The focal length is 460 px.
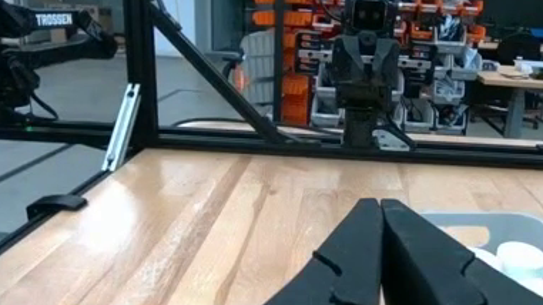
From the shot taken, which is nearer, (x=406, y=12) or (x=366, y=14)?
(x=366, y=14)

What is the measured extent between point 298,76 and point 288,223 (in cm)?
233.8

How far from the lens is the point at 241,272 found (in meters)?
0.447

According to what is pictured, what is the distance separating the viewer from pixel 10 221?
239.1 centimetres

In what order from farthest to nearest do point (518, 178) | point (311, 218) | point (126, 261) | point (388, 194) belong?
1. point (518, 178)
2. point (388, 194)
3. point (311, 218)
4. point (126, 261)

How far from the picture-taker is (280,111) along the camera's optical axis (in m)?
2.899

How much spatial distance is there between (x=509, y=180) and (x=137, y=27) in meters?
0.618

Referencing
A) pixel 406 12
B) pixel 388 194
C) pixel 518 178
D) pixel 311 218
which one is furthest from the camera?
pixel 406 12

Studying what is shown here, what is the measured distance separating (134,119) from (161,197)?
0.683 ft

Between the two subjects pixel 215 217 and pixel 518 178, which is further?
pixel 518 178

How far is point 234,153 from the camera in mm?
772

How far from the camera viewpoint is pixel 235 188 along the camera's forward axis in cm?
63.8

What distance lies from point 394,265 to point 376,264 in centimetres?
1.4

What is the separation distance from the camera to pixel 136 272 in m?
0.450

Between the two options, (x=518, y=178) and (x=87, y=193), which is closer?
(x=87, y=193)

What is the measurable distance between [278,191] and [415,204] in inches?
7.19

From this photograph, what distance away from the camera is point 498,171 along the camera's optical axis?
702 mm

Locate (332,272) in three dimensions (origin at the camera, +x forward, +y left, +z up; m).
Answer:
(0.068, -0.009, -0.018)

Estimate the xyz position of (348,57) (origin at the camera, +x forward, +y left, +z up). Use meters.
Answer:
(0.582, -0.100, 0.122)

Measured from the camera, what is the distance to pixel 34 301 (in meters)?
0.411

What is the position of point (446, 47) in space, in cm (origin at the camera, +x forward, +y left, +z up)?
(220.3, -87.9, 52.5)

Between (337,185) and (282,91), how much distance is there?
226.7cm

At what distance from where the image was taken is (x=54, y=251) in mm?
487
